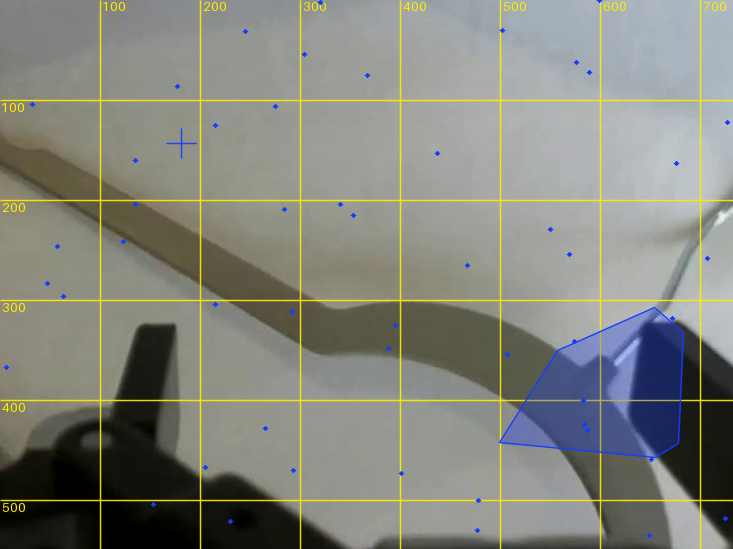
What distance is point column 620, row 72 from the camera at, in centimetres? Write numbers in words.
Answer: twenty-six centimetres
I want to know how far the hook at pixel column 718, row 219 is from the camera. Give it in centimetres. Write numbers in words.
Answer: twenty-eight centimetres
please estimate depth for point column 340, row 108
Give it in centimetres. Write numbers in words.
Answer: twenty-five centimetres
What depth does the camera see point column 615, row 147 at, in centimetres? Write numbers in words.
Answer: twenty-seven centimetres
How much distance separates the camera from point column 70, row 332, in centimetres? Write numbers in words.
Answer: twenty-five centimetres
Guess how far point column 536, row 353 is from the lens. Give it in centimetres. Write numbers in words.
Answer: twenty-eight centimetres
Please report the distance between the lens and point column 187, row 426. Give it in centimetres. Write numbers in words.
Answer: twenty-six centimetres
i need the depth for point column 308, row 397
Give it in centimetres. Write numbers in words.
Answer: twenty-seven centimetres
